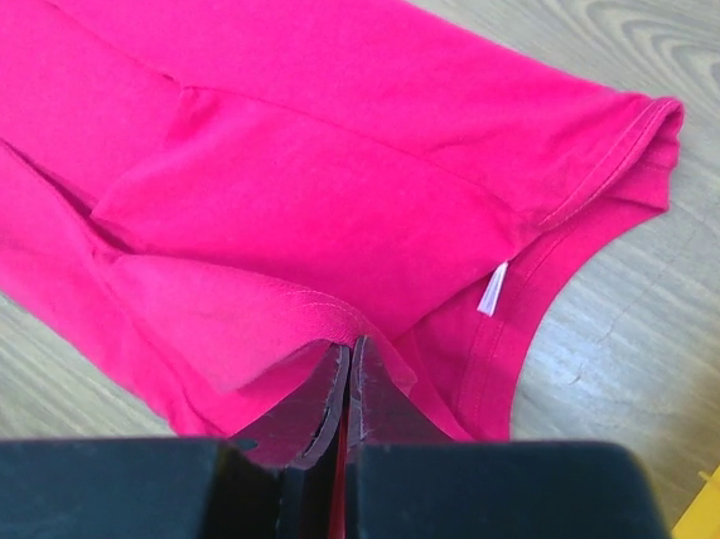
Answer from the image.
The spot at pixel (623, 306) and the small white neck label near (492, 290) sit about 67 mm from each other.
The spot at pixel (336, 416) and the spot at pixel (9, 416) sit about 335 mm from each other.
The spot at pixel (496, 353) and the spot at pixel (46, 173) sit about 300 mm from each other.
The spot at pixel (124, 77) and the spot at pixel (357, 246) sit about 186 mm from each other.
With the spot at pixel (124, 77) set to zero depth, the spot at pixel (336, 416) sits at -226 mm.
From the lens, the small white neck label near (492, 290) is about 241 mm away.
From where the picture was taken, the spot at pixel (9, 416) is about 325 mm away.
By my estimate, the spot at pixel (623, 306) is 242 mm from the camera.
